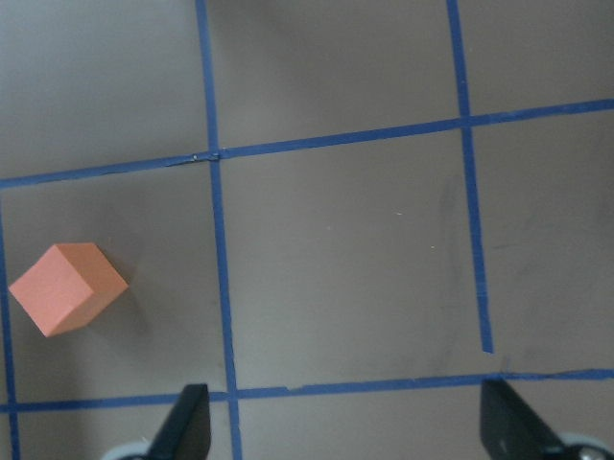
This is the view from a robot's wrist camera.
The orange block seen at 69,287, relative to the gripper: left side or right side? Left
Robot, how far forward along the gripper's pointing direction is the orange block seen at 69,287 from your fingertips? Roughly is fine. 23 cm
